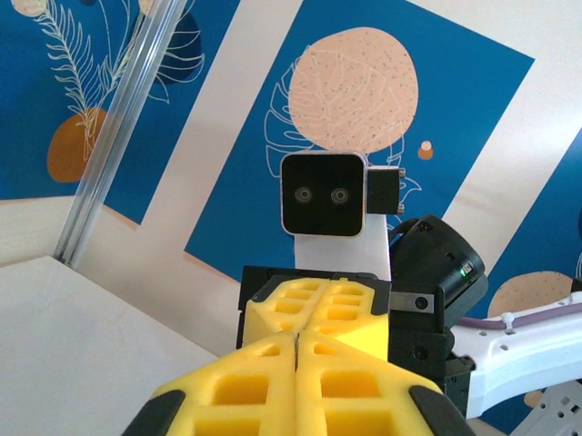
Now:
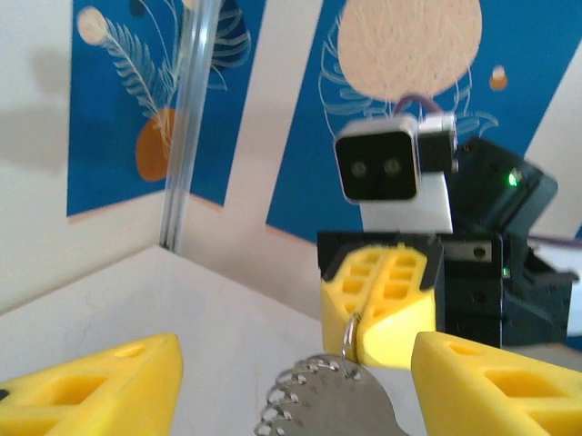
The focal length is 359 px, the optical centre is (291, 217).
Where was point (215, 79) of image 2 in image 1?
[159, 90]
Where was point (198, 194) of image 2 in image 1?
[113, 207]
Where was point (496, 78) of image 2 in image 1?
[424, 149]
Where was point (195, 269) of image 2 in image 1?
[93, 289]
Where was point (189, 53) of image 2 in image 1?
[135, 57]
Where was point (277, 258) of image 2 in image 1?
[191, 288]
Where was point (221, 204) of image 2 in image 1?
[137, 222]
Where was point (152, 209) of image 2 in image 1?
[54, 214]
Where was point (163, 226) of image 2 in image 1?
[63, 236]
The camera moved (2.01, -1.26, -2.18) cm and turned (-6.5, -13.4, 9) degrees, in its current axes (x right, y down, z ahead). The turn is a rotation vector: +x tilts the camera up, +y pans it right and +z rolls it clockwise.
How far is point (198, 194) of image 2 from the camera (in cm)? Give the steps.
Same point in image 1: (113, 207)
Lens distortion: small
Corrected for the turn = (113, 207) rotated by (6.5, 13.4, -9) degrees = (205, 188)
Disparity in x = 205 − 198 = 7 px, too small to triangulate
Depth ≈ 84.9 cm
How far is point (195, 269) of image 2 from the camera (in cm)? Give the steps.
Same point in image 1: (93, 289)
Lens distortion: small
Corrected for the turn = (93, 289) rotated by (6.5, 13.4, -9) degrees = (203, 264)
Disparity in x = 203 − 195 = 8 px, too small to triangulate
Depth ≈ 79.6 cm
